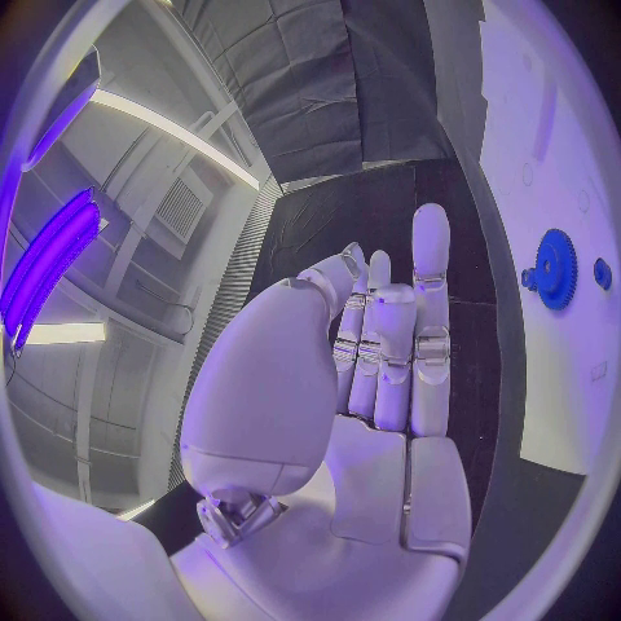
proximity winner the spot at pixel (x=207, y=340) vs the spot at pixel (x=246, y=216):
spot at pixel (x=207, y=340)
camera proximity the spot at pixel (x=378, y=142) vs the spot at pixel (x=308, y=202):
spot at pixel (x=378, y=142)
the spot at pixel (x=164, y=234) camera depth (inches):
50.4
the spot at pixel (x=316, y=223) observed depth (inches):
42.3
